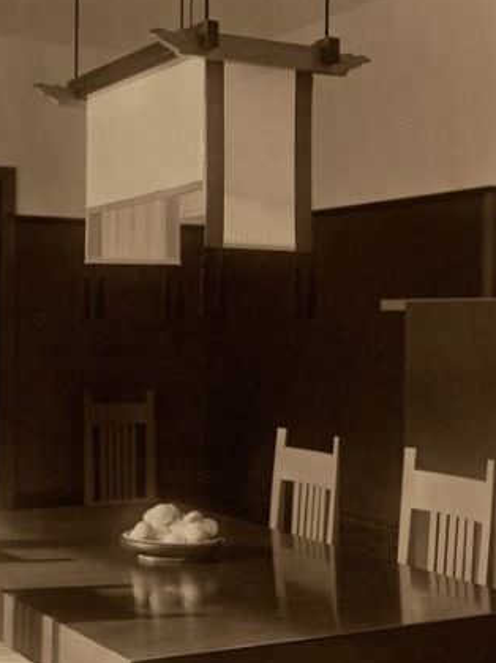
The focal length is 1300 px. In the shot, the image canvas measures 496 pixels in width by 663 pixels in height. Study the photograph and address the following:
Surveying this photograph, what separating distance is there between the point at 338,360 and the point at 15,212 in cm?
206

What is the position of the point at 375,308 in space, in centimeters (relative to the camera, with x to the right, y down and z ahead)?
(60, -11, 619)

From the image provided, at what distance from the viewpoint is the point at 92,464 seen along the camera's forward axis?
7.02 meters

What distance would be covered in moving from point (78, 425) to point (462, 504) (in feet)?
13.4

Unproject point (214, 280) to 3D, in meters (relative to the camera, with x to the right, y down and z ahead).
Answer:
(-0.09, -0.13, 3.42)

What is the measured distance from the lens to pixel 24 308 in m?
7.24

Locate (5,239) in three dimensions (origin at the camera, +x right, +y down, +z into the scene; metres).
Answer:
(-1.32, -0.50, 7.22)

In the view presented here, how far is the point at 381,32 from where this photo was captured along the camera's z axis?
6.34m

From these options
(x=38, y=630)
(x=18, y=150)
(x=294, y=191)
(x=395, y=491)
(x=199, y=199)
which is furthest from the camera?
(x=18, y=150)

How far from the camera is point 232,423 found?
7.39 m

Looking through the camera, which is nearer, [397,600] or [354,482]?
[397,600]

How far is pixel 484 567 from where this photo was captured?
11.1 ft

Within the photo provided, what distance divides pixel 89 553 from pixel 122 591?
0.52 m

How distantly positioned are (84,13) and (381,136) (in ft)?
5.25

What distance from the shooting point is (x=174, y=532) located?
3.57m

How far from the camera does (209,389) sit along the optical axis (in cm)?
762

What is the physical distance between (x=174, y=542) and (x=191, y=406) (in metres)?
4.10

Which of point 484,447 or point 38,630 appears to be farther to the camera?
point 484,447

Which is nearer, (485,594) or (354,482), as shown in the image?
(485,594)

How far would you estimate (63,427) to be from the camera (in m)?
7.28

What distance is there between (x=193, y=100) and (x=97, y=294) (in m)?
0.99

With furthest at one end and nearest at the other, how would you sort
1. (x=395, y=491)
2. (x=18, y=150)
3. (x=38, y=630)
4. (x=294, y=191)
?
1. (x=18, y=150)
2. (x=395, y=491)
3. (x=294, y=191)
4. (x=38, y=630)

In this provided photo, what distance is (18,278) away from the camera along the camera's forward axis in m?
7.23
